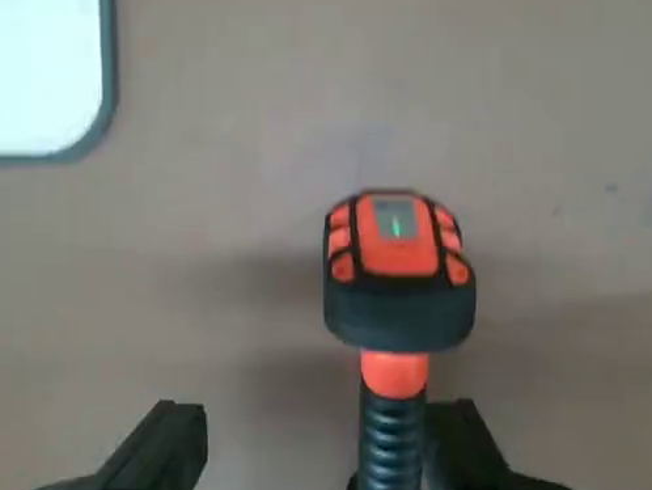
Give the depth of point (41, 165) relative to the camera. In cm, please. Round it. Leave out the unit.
30
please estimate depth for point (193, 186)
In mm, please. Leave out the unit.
299
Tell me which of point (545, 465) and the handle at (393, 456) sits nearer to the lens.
handle at (393, 456)
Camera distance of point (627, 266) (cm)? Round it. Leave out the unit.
29
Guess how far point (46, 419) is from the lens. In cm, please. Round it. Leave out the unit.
32
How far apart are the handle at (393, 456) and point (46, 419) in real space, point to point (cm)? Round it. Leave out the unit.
22
